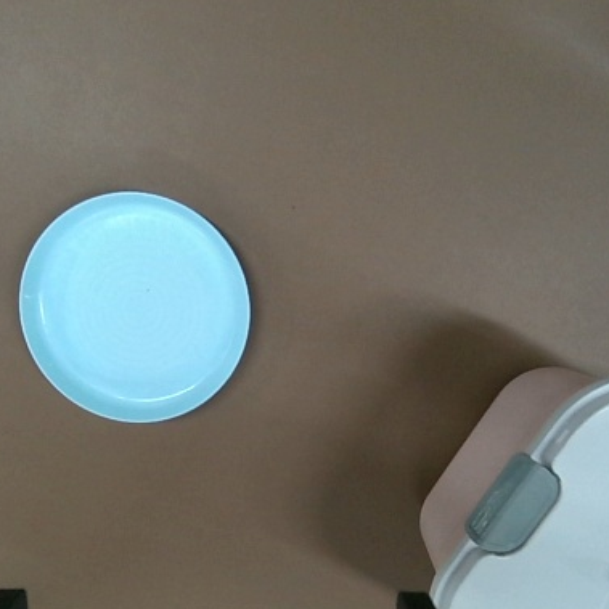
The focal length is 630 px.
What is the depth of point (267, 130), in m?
0.48
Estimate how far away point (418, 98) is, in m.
0.47
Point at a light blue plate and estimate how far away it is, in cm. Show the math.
Pixel: (134, 286)
Edge pixels: (51, 224), (217, 390)
Apparent size = √((217 − 51)² + (390 − 224)²) = 235 px
Physical size ≈ 18.6 cm
Distance from the camera = focal length × physical size ÷ apparent size = 630 × 18.6 ÷ 235 = 49.9 cm
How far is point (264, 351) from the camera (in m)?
0.53
